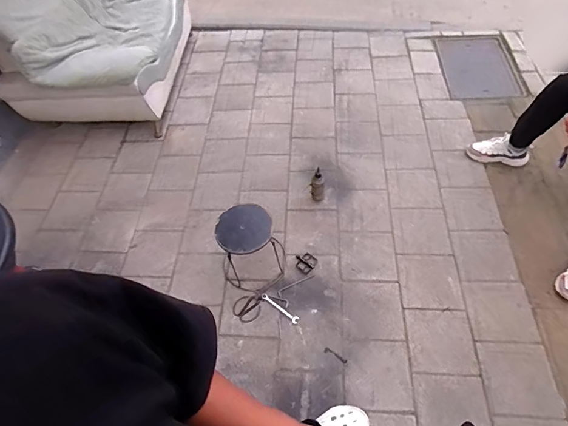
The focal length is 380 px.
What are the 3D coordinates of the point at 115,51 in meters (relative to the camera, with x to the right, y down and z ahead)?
(-0.866, -0.829, 1.947)

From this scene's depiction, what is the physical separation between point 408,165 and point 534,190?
59.1 cm

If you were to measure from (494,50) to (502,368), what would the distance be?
1.99 m

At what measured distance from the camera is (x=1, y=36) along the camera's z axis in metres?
1.74

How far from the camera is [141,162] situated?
201.6 cm

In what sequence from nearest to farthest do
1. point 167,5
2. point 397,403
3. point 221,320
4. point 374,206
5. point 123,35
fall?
point 397,403 < point 221,320 < point 374,206 < point 123,35 < point 167,5

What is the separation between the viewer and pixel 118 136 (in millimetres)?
2125

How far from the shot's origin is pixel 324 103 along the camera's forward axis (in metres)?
2.29

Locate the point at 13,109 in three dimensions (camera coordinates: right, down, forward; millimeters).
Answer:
(-1438, -550, 2014)

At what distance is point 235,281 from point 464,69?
1.93 m

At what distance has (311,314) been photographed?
155.0 cm

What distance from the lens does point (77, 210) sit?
6.108 ft

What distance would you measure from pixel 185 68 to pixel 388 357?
2.11m

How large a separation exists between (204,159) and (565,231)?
174.6 centimetres

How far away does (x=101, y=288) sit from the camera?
1.011 feet

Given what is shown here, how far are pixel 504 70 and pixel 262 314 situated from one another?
2056mm

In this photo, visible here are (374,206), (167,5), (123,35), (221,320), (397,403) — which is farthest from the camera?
(167,5)

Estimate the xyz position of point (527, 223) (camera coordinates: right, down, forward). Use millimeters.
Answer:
(1097, 45, 1705)

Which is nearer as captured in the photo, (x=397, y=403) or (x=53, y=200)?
(x=397, y=403)

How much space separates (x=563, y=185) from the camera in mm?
1805

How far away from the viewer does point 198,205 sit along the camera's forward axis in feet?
6.19

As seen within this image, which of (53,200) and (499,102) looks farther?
(499,102)

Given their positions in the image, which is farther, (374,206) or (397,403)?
(374,206)
